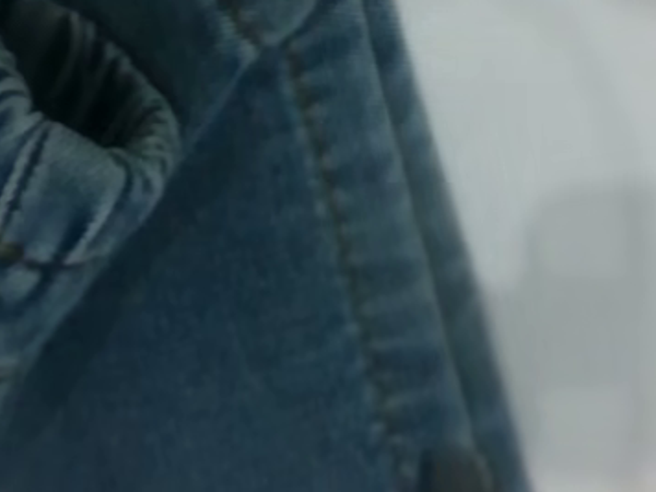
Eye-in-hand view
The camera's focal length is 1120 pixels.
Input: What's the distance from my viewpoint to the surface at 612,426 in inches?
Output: 9.5 inches.
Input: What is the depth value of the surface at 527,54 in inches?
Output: 9.3 inches.
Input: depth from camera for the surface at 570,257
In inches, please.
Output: 9.4 inches.
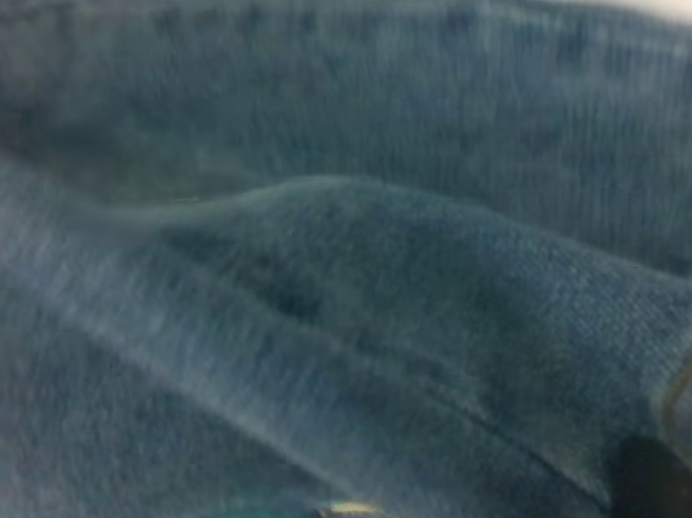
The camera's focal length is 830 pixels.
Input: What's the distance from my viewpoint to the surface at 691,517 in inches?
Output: 3.9 inches.
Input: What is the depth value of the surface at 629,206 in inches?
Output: 8.4 inches.
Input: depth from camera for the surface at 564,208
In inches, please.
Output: 8.7 inches.
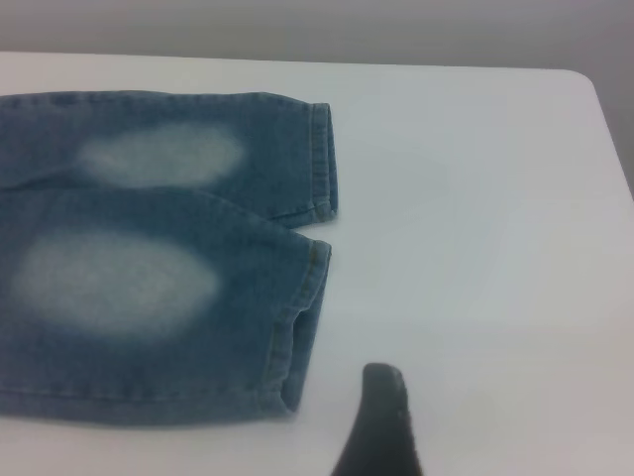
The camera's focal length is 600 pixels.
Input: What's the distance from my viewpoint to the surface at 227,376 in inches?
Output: 17.8 inches.
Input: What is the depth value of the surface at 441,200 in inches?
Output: 23.4 inches.
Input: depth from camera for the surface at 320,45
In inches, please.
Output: 31.5 inches.
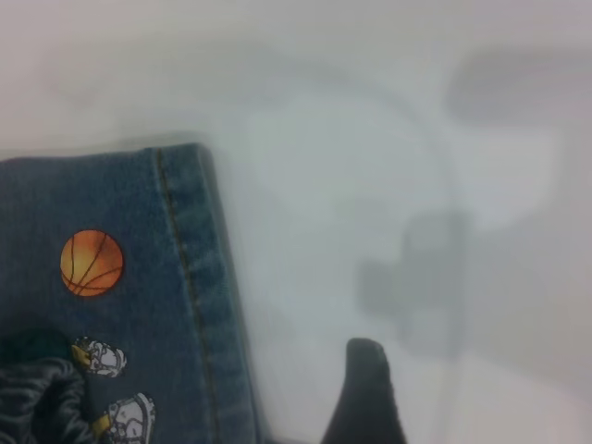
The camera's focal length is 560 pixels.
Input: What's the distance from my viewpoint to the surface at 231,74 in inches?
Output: 9.7 inches.
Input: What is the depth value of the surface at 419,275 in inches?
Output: 9.4 inches.
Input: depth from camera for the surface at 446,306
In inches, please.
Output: 9.4 inches.
